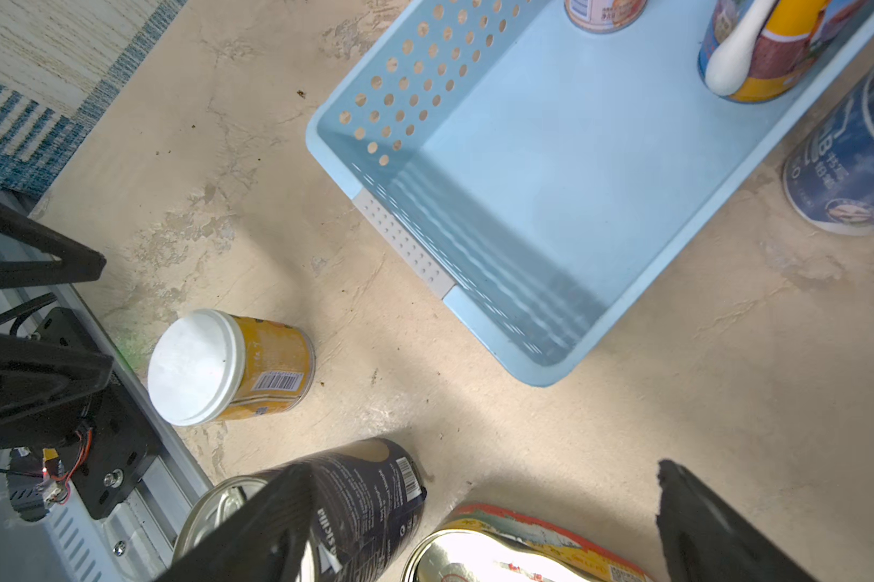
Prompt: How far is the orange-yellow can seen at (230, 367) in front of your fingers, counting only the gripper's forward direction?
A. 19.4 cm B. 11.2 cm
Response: B

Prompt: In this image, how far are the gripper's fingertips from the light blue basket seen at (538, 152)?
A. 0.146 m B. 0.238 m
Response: B

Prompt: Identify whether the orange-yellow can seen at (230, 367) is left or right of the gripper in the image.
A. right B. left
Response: B

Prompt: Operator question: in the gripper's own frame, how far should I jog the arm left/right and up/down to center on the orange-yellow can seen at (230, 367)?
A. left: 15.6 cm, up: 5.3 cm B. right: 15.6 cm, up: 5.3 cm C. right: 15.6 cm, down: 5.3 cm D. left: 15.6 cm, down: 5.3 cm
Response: D

